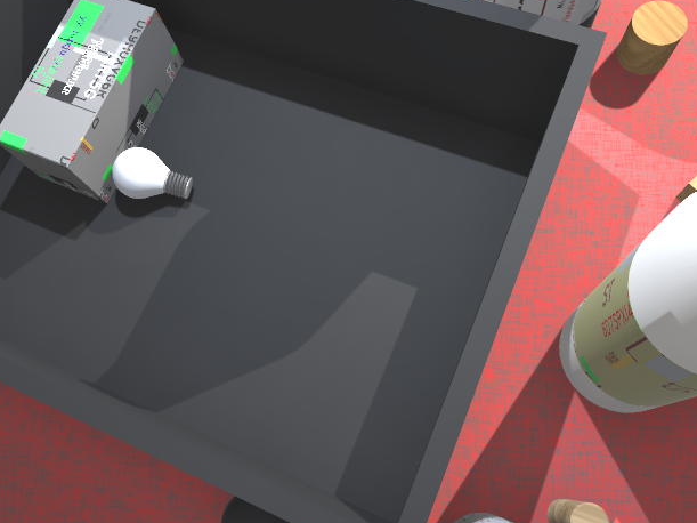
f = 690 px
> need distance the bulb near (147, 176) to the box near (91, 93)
6.7 centimeters
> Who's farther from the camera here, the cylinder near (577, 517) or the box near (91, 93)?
the box
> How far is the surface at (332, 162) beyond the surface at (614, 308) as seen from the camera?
17.2 centimeters
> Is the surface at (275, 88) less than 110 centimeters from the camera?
yes
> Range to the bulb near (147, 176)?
48.1 centimeters
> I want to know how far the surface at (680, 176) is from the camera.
48.2 centimeters
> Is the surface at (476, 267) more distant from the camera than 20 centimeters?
yes
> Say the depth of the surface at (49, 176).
50.3 centimeters
